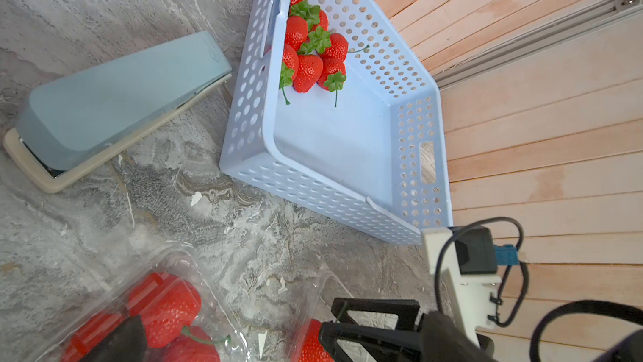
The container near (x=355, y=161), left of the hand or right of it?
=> right
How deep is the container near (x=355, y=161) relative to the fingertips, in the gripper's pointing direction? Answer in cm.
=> 30
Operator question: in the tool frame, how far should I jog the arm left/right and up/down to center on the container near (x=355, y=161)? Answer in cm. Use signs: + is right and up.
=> (10, -9)
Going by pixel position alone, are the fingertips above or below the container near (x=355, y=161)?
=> below
